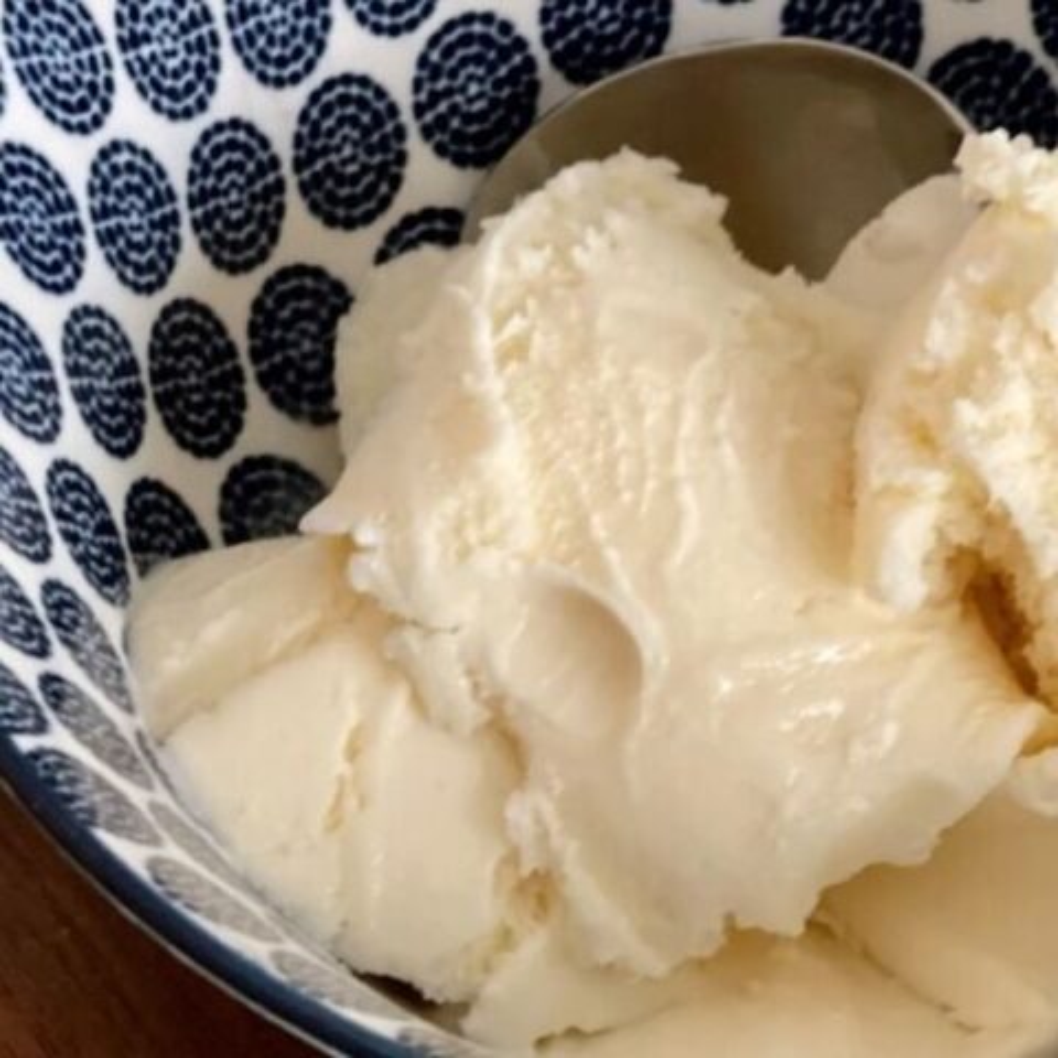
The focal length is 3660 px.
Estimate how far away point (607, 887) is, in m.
0.29
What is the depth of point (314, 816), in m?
0.29
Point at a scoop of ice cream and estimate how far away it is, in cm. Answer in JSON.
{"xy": [655, 571], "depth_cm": 29.2}
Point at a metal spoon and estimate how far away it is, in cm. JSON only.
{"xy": [754, 139], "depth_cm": 33.9}
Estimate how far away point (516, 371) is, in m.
0.30
